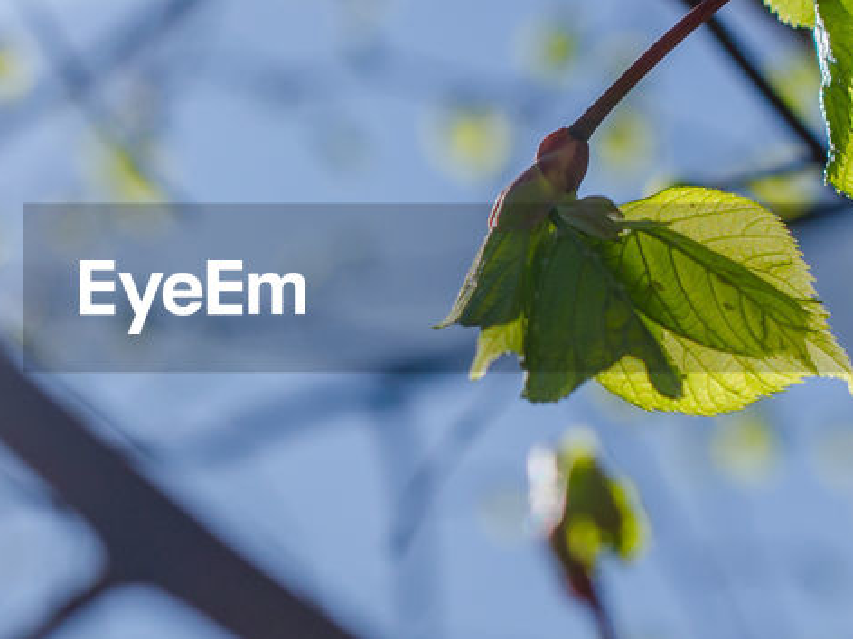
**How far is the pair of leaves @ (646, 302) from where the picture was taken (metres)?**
Depth: 0.155 m.

